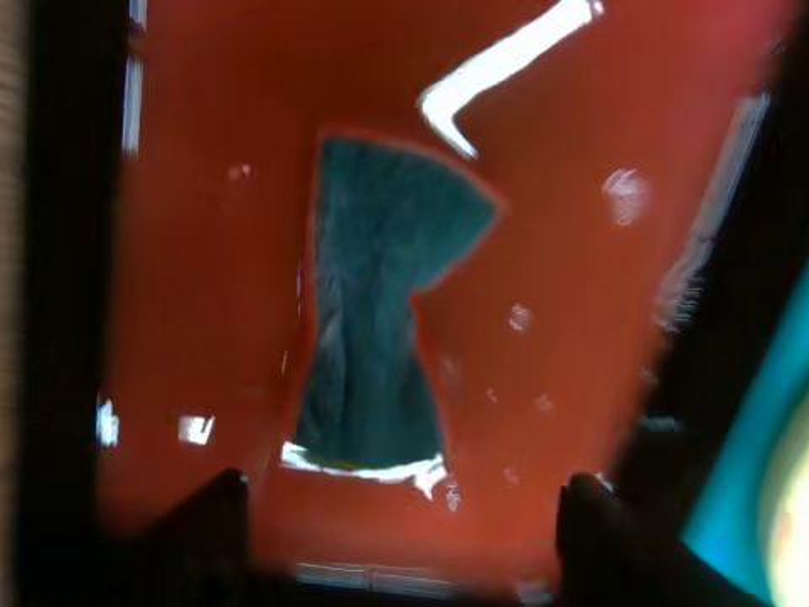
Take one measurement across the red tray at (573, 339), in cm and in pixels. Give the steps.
Actual size: about 16.2 cm
Edges: (121, 237), (659, 297)
Size in the image = sqrt((659 - 121)^2 + (297 - 237)^2) = 541 px
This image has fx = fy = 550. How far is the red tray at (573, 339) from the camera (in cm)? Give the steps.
Distance = focal length * actual size / size in the image = 550 * 16.2 / 541 = 16.5 cm
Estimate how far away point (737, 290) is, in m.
0.175
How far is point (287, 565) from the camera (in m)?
0.196
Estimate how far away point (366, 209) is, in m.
0.137
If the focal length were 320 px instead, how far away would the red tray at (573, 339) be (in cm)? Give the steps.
Distance = focal length * actual size / size in the image = 320 * 16.2 / 541 = 9.6 cm
